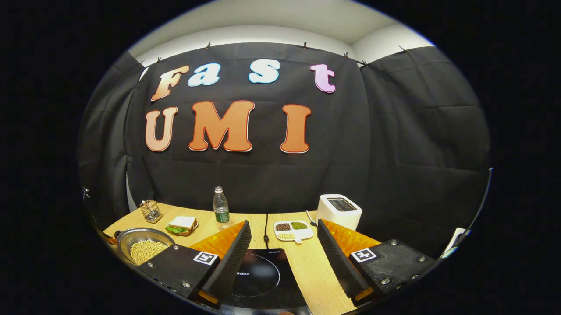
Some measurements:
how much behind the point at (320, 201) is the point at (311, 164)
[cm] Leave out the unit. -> 23.6
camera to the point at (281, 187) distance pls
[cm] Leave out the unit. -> 79.3
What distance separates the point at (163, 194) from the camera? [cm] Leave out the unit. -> 65.9
